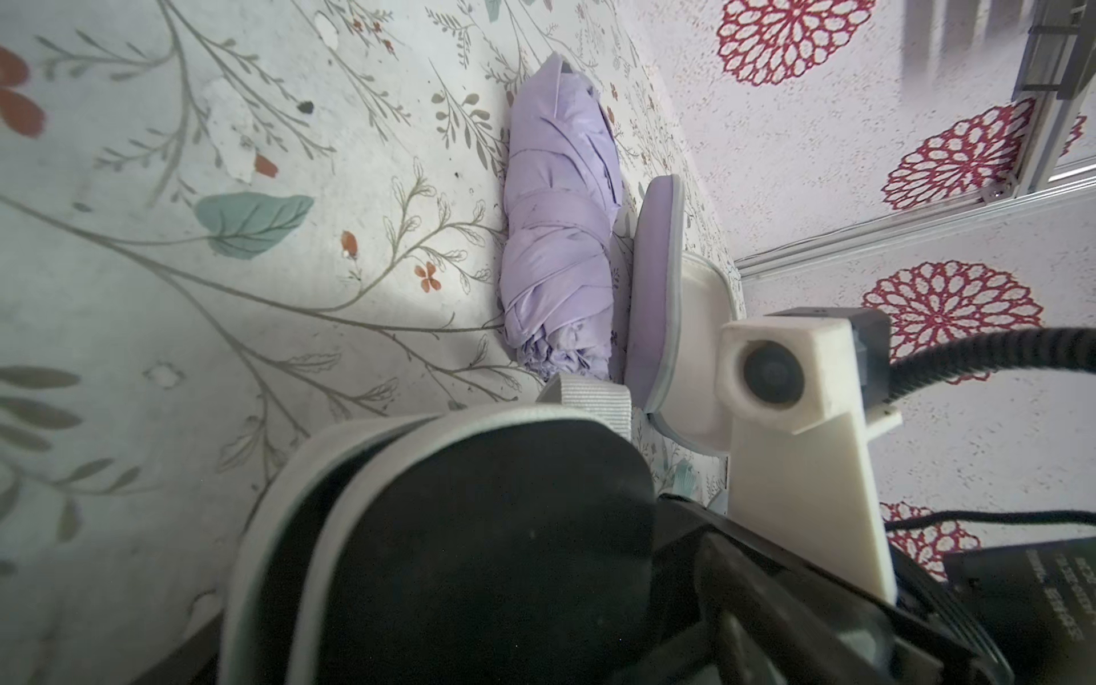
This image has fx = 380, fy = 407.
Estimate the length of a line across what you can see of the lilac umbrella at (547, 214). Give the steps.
True size ≈ 5.6 cm
Opposite edges: (504, 211), (616, 220)
Size in pixels = sqrt((616 - 504)^2 + (220 - 211)^2) = 112 px
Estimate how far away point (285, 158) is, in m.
0.11
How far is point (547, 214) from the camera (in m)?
0.17
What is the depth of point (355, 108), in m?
0.13
